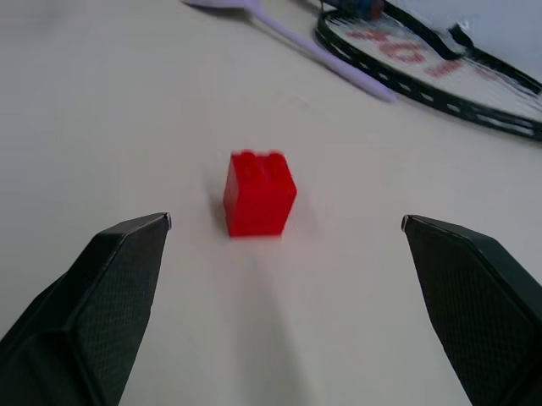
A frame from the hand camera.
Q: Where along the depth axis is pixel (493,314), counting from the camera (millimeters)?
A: 62 millimeters or so.
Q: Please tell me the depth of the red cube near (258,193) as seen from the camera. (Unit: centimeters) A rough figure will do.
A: Looks like 17 centimeters.
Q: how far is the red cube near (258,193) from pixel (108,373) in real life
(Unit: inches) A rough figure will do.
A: approx 5 inches
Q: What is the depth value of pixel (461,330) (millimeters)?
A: The camera is 71 millimeters from pixel (461,330).
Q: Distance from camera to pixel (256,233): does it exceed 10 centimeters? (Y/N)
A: Y.
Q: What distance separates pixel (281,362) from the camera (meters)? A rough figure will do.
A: 0.14 meters or so.
